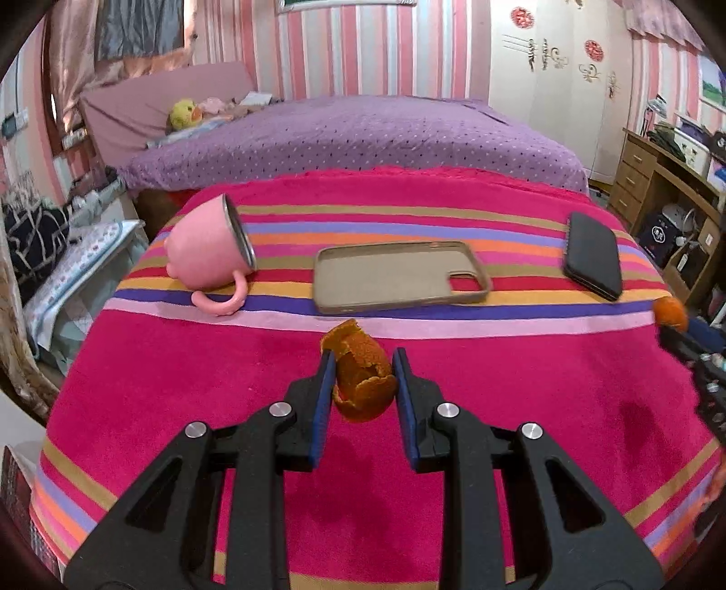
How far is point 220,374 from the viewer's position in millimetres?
173

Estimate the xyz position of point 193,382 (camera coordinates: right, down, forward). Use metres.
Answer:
(-0.120, 0.067, 0.166)

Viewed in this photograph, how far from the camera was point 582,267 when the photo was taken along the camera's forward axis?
0.742 ft

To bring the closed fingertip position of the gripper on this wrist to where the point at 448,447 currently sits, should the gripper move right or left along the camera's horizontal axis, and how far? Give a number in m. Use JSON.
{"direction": "right", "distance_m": 0.023}

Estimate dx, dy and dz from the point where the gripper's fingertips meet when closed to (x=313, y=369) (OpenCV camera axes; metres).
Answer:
(-0.032, 0.019, 0.049)

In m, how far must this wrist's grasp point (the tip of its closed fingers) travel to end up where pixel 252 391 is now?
0.086

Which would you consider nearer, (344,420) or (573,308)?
(344,420)

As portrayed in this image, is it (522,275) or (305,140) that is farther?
(305,140)

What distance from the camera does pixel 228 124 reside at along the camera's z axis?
132.2 cm

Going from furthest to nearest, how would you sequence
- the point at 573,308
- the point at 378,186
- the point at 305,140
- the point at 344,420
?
the point at 305,140 → the point at 378,186 → the point at 573,308 → the point at 344,420

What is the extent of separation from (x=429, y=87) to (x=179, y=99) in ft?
7.234

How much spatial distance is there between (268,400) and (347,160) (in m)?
0.872

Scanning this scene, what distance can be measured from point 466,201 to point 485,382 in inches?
9.30

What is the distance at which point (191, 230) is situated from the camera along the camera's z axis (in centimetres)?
19.7

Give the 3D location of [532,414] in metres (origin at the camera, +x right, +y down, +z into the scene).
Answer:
(0.110, 0.082, 0.144)

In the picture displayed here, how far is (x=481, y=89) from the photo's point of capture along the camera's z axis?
1.784 metres

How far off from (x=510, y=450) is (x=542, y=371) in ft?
0.454

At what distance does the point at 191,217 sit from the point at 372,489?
0.239 meters

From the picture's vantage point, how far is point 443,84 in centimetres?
211.2

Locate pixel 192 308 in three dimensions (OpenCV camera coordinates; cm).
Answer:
(-15.2, 1.8, 21.7)

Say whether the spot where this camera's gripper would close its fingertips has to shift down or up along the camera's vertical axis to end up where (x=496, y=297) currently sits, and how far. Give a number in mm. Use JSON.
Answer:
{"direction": "up", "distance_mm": 27}

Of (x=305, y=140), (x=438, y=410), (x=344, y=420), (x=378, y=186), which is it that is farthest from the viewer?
(x=305, y=140)

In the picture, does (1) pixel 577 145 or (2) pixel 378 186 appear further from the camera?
(1) pixel 577 145

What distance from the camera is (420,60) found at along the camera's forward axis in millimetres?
1965

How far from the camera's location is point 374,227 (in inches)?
11.50

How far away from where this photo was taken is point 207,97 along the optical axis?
156.6cm

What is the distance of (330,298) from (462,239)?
0.499ft
